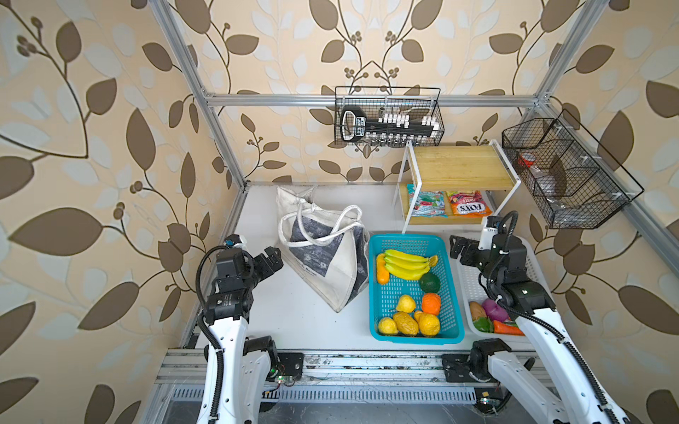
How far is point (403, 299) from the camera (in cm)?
83.8
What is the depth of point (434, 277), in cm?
88.3
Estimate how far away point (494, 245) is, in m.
0.569
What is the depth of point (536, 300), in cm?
51.2
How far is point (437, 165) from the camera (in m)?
0.823
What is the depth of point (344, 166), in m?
1.192
